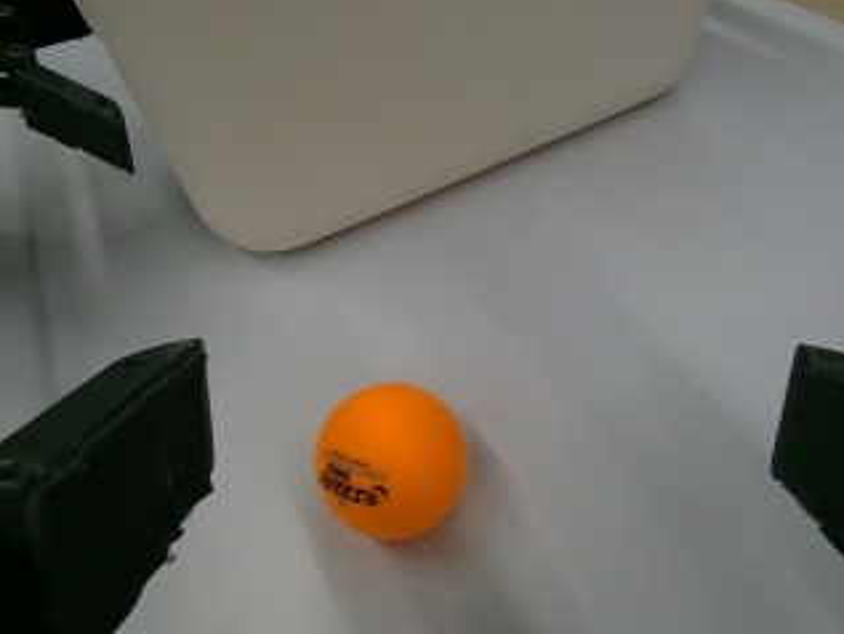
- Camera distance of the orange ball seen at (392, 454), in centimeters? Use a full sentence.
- The estimated depth of the orange ball seen at (392, 454) from the camera is 13.7 cm.
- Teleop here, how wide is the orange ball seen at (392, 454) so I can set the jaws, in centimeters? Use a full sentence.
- A gripper closing on the orange ball seen at (392, 454) needs an opening of about 3.8 cm.
